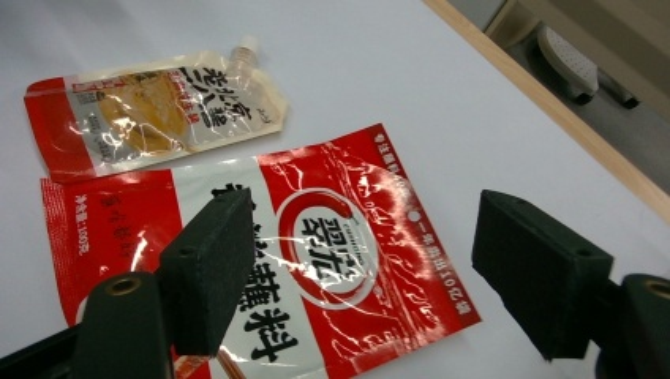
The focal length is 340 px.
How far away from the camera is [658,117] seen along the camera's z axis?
5.667 ft

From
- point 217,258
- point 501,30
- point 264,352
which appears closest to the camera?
point 217,258

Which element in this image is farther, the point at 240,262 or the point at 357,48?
the point at 357,48

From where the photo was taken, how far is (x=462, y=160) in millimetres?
311

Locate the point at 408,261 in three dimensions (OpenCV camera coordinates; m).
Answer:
(0.049, 0.048, 0.229)

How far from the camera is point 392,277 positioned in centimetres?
22.3

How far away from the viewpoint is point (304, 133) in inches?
10.87

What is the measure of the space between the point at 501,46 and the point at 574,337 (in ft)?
6.03

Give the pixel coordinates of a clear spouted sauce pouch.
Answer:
(158, 108)

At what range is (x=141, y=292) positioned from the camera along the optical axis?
0.06m

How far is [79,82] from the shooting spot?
234 millimetres

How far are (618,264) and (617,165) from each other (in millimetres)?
174

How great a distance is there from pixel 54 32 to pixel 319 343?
298 mm

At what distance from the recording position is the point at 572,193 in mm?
332

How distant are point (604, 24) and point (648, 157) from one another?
0.78 meters

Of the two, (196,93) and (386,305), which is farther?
(196,93)

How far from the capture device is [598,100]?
1.65m

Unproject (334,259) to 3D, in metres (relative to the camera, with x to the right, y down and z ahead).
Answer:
(0.000, 0.046, 0.221)
